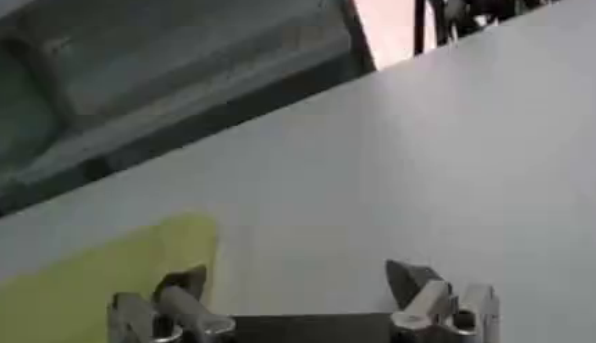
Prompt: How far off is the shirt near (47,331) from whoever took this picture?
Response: 0.318 m

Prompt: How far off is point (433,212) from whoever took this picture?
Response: 0.273 m

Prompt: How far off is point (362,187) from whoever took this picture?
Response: 0.325 m

